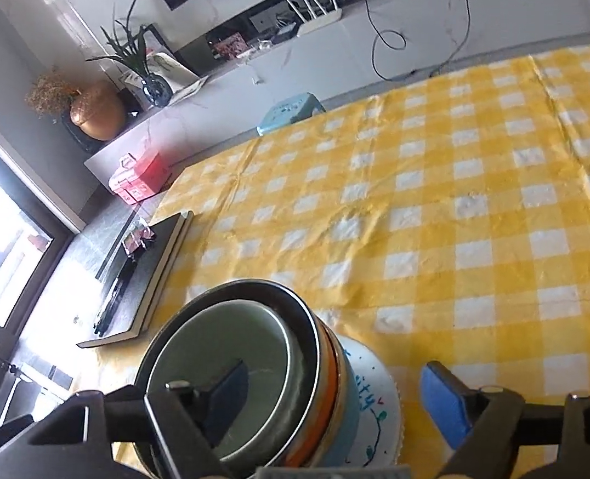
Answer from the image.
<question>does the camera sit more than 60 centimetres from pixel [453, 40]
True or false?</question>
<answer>True.</answer>
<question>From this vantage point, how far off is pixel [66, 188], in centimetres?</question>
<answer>Looks like 228.4 centimetres.</answer>
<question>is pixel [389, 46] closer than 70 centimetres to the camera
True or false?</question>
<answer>False.</answer>
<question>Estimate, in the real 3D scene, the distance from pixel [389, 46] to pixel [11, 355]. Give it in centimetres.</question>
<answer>About 235.0 centimetres apart.</answer>
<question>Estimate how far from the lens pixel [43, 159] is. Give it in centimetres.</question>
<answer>I'd estimate 215.1 centimetres.</answer>
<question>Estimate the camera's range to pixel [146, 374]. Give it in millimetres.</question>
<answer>226 millimetres.</answer>
